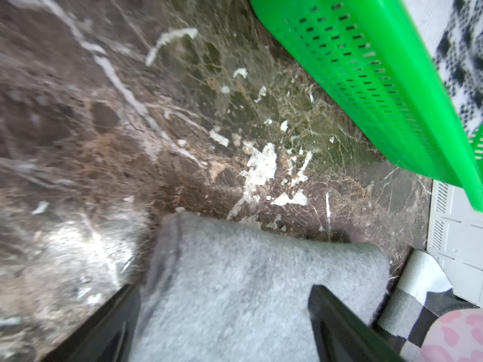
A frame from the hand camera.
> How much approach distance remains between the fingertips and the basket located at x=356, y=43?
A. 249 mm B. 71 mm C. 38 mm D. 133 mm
B
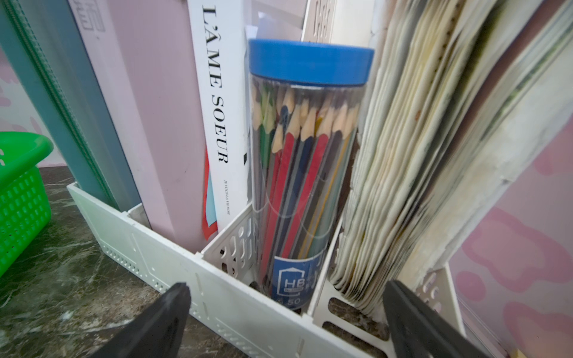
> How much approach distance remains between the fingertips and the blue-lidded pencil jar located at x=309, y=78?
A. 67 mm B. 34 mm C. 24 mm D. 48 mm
B
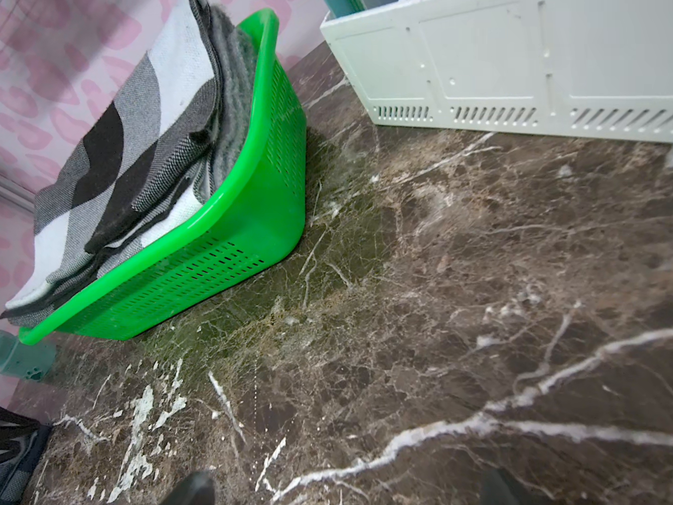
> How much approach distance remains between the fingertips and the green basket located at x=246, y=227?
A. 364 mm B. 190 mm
B
